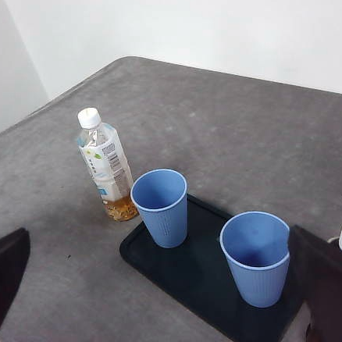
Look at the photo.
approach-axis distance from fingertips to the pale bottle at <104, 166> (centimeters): 39.0
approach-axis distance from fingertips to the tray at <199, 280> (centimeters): 29.7
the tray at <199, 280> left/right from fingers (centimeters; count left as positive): -5.8
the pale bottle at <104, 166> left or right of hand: left
